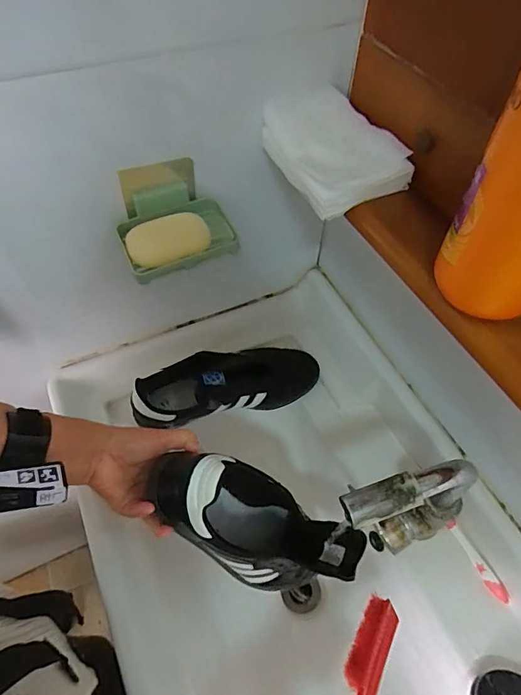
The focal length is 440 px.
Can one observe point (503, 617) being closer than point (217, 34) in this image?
No

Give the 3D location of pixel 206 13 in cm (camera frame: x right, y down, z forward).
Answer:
(-5.1, -31.5, 41.5)

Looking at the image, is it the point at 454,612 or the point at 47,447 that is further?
the point at 454,612

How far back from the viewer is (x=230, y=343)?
760mm

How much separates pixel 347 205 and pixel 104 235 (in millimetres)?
306

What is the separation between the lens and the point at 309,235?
0.706 m

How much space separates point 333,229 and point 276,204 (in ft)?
0.448

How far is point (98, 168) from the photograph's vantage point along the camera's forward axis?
0.489 meters

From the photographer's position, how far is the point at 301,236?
698 millimetres

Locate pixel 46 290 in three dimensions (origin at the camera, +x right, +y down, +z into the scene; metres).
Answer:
(-0.282, -0.076, 0.578)

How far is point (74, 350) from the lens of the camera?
673mm

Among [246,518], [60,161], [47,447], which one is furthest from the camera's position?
[246,518]

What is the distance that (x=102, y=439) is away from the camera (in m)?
0.445

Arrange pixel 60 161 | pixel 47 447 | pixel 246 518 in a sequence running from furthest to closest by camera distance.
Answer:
pixel 246 518 → pixel 60 161 → pixel 47 447

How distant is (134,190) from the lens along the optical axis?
0.519m

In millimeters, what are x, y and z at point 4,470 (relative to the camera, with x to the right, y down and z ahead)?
(-217, 104, 373)

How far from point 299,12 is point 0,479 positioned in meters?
0.522

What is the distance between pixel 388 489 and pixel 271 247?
1.409 ft

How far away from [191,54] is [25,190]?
224mm

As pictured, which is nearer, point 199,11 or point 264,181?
point 199,11

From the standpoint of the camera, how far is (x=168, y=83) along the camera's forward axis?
46.6cm

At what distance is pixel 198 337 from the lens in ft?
2.454

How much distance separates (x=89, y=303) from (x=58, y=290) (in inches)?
1.99
